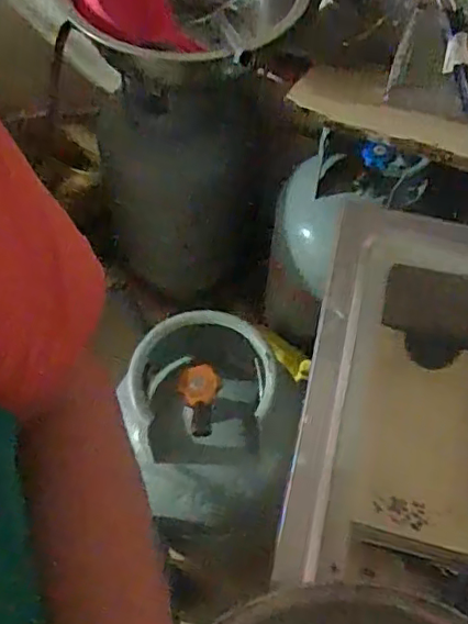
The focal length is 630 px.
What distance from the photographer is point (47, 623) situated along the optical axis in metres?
0.339

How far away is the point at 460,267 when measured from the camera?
759mm

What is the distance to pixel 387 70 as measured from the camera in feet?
3.146

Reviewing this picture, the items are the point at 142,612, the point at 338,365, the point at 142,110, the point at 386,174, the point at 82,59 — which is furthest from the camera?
the point at 82,59

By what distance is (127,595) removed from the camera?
355 mm

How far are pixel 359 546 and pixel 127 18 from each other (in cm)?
90.3

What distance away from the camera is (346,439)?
0.830 meters

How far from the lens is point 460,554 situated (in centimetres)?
75.9

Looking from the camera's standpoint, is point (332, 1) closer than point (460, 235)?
No

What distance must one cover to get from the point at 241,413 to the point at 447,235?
0.370 m

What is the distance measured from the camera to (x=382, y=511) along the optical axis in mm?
789

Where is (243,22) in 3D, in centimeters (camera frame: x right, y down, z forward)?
(1.8, -51.6, 112.1)

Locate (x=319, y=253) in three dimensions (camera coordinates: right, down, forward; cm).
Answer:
(16.3, -11.1, 118.2)

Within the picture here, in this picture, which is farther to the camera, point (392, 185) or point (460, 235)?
point (392, 185)

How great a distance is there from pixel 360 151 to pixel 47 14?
0.837m

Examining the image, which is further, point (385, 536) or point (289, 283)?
point (289, 283)

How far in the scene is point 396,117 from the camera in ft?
3.133

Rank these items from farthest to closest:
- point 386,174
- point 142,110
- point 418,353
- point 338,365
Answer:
1. point 142,110
2. point 386,174
3. point 418,353
4. point 338,365

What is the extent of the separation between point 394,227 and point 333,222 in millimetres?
354

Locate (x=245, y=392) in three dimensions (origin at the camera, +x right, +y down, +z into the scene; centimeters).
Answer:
(1.8, 11.6, 90.1)

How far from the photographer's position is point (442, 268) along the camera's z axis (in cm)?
76.7

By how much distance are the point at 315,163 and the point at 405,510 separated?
58.8cm

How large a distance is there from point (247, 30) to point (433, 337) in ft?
2.116
